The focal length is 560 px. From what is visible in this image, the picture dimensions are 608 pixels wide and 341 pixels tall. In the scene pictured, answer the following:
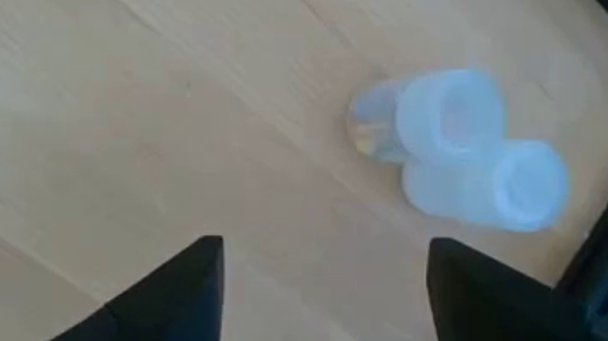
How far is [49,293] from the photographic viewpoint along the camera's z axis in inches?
7.92

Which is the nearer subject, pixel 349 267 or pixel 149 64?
pixel 149 64

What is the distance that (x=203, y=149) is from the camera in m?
0.218

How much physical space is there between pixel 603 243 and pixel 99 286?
230 millimetres

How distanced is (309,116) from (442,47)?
70mm

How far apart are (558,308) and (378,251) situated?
0.165m

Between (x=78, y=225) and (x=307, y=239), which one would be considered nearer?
(x=78, y=225)

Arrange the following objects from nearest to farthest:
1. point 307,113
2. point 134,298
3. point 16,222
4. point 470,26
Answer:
point 134,298 < point 16,222 < point 307,113 < point 470,26

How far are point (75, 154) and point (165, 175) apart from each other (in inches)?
1.33

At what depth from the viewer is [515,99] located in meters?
0.265

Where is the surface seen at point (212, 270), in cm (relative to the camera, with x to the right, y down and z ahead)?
(-1.6, 1.7, 9.5)

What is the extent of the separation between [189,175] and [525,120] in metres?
0.158

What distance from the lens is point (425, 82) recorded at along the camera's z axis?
0.627 ft

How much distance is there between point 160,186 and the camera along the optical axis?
0.213 m

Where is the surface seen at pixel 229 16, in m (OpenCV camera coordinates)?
(-0.030, -0.060, 0.220)

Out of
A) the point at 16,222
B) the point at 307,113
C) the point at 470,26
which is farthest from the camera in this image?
the point at 470,26

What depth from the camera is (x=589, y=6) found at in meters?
0.277

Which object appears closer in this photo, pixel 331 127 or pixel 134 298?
pixel 134 298

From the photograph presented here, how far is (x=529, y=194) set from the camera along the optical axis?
0.194 meters

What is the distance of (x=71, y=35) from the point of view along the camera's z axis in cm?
20.1

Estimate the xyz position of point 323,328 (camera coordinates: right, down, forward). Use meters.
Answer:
(0.008, 0.066, 0.238)

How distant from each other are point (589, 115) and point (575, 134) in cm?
1.2

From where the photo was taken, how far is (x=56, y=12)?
0.199 meters
